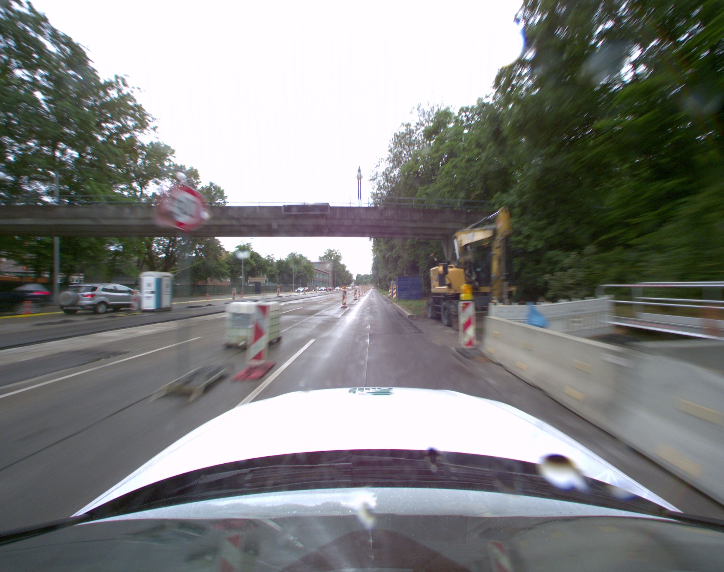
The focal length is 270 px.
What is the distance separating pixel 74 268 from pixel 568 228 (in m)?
37.5

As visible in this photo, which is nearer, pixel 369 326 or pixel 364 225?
pixel 369 326

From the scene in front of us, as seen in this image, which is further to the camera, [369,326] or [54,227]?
[54,227]

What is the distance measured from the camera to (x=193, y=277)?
131 feet

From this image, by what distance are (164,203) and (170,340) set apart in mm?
5665

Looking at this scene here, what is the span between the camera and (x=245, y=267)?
177 ft

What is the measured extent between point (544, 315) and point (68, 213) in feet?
73.7

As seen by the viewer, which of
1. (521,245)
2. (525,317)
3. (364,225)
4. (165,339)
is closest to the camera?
(525,317)

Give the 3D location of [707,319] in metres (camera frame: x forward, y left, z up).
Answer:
(6.21, -7.81, -0.79)

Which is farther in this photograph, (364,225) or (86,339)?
(364,225)

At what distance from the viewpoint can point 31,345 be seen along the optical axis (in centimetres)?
721

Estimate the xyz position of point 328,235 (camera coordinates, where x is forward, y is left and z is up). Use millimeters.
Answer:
(17473, 2455, 3129)

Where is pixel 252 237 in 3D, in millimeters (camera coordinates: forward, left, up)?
(18286, 7759, 3096)

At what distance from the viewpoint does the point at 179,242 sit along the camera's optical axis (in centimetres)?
4210

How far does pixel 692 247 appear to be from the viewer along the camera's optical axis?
714cm

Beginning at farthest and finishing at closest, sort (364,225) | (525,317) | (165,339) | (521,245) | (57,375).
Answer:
(364,225) > (521,245) > (165,339) > (525,317) > (57,375)

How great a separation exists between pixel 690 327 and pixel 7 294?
25.1 metres

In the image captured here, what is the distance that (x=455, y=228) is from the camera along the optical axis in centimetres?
1482

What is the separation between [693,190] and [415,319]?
33.5 feet

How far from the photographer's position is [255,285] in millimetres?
57107

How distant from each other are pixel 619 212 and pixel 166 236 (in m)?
23.5

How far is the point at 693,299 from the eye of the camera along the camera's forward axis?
22.3 feet

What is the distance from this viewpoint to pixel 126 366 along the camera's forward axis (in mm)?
5302
